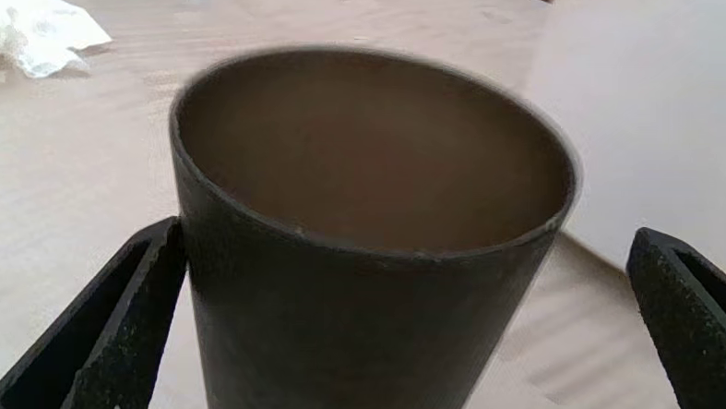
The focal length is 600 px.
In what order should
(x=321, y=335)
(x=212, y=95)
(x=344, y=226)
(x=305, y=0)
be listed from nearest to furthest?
1. (x=321, y=335)
2. (x=212, y=95)
3. (x=344, y=226)
4. (x=305, y=0)

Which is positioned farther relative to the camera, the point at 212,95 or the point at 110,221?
the point at 110,221

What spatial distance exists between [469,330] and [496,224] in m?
0.042

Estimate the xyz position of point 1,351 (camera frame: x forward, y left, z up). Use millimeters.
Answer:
(190, 118, -48)

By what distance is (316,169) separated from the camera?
0.511 feet

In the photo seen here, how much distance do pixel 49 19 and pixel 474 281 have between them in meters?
0.371

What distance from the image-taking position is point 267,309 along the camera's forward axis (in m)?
0.101

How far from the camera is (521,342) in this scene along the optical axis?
0.234m

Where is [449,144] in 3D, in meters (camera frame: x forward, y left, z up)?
(0.150, -0.021, 0.014)

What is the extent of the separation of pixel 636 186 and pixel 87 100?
0.285 meters

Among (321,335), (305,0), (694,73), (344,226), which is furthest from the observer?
(305,0)

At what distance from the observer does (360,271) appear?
0.297ft

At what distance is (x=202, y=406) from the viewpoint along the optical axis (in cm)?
18.5

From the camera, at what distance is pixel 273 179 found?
0.492ft

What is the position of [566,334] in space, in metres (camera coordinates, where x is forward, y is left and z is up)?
(0.242, -0.083, -0.053)

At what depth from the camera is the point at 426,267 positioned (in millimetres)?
90

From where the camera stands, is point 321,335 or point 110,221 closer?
point 321,335

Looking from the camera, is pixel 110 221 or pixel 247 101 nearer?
pixel 247 101

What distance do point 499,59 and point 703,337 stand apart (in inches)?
17.41

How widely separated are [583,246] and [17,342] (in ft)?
0.806

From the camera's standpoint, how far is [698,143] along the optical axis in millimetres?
226

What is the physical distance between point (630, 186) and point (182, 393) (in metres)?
0.190

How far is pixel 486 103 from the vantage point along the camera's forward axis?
0.141 m
